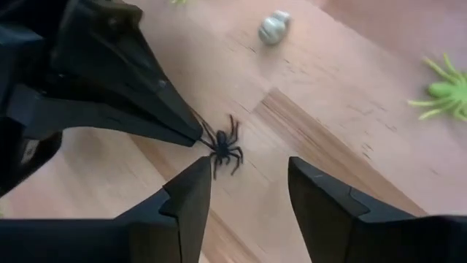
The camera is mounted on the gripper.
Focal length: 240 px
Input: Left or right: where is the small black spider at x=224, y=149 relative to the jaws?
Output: Left, no doubt.
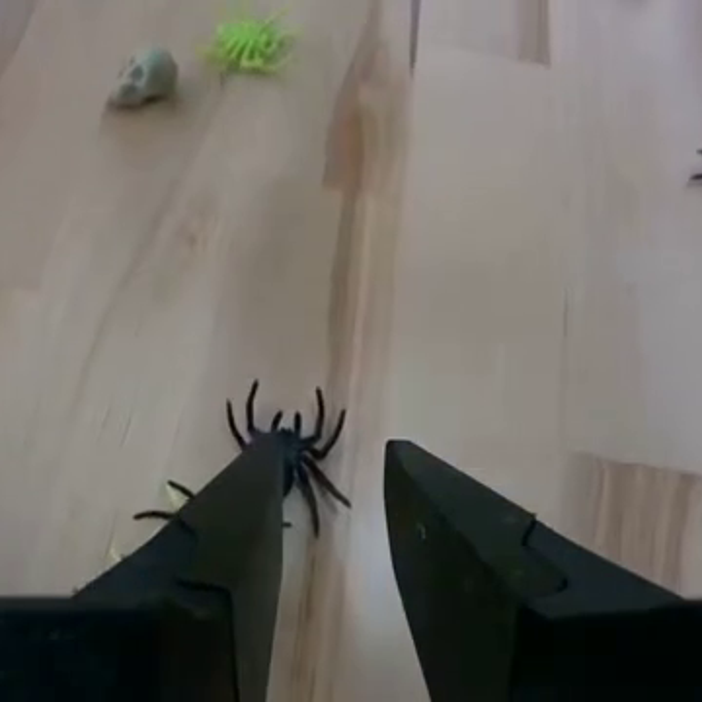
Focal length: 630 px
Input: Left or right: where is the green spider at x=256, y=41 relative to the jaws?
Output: Left, no doubt.
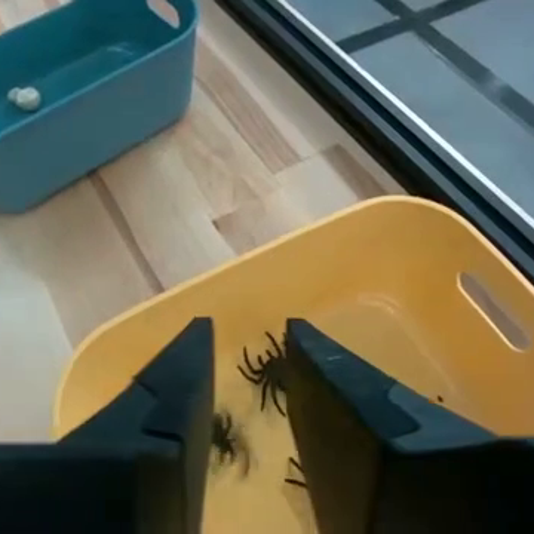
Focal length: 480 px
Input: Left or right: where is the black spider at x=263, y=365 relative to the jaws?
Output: Right, no doubt.
